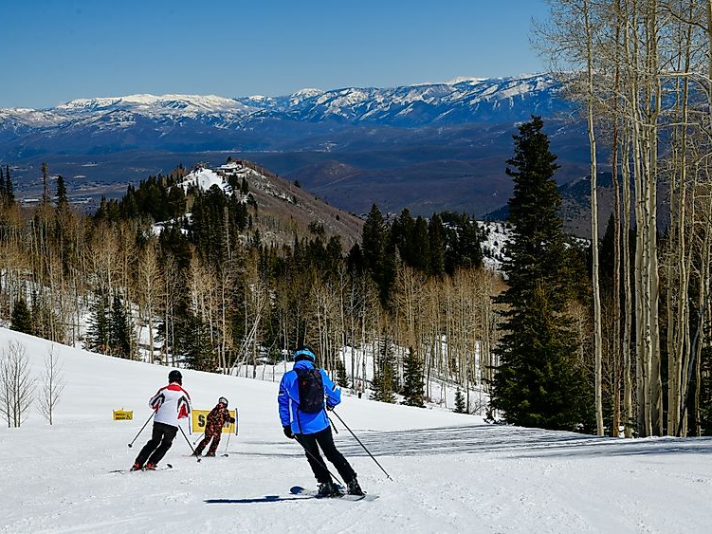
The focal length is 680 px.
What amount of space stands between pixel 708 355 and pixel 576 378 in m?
4.69

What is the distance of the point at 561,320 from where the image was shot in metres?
25.6

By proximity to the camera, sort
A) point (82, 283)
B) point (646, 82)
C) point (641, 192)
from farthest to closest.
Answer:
1. point (82, 283)
2. point (641, 192)
3. point (646, 82)

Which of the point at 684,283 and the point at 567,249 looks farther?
the point at 567,249

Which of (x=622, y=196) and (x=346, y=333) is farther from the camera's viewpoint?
(x=346, y=333)

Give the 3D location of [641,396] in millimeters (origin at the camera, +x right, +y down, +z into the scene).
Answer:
(5991, 2728, 14415)

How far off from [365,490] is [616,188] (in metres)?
12.1

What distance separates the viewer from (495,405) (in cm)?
2705

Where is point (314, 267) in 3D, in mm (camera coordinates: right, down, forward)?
(-4751, 4, 77431)

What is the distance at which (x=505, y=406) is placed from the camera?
2472 centimetres

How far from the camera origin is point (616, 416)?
19644mm

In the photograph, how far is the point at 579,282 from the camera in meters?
46.1

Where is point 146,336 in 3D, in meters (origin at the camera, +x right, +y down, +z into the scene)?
(-22.33, 7.38, 72.26)

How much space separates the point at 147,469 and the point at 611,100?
12.8 m

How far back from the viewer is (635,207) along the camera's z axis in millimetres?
15806

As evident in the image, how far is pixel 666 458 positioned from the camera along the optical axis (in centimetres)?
950

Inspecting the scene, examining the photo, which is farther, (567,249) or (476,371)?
(476,371)

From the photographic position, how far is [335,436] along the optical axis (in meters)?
18.7

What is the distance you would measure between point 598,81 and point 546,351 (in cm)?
1054

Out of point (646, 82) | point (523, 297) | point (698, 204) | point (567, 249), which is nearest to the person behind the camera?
point (646, 82)

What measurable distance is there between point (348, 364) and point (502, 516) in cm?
6264

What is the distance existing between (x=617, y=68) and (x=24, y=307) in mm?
56329

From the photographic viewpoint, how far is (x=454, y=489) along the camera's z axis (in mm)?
8287
